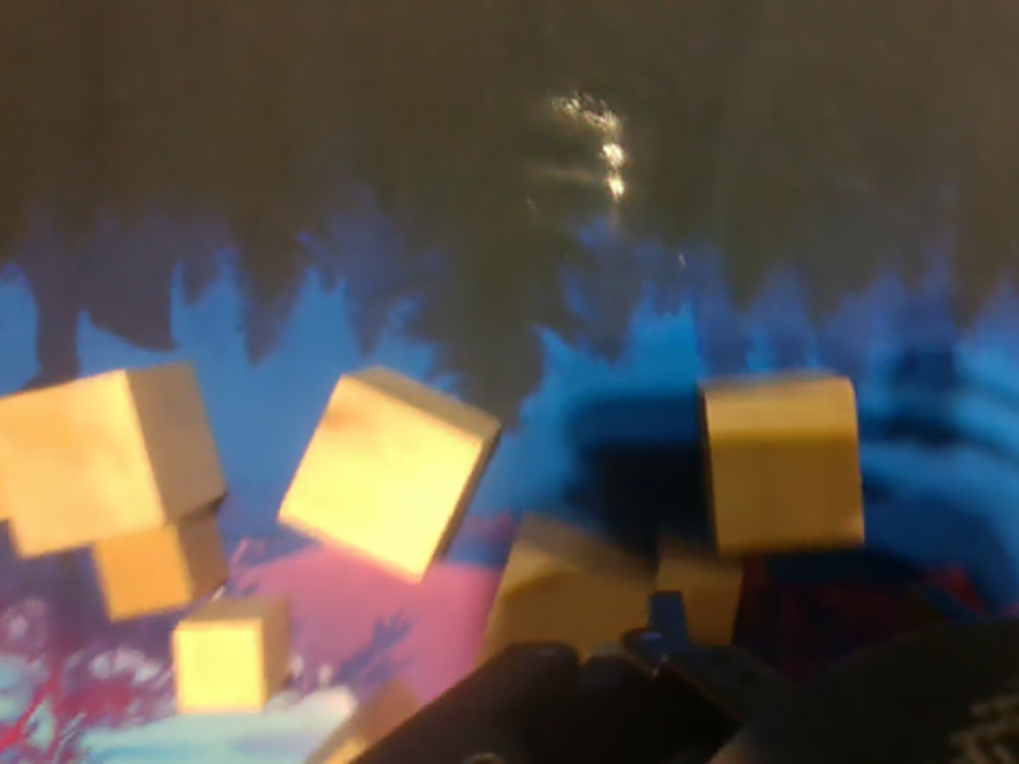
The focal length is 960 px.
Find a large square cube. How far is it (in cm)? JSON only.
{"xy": [782, 442], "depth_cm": 31.3}
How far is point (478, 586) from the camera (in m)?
0.363
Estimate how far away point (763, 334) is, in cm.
35.6
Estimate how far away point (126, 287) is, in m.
0.348
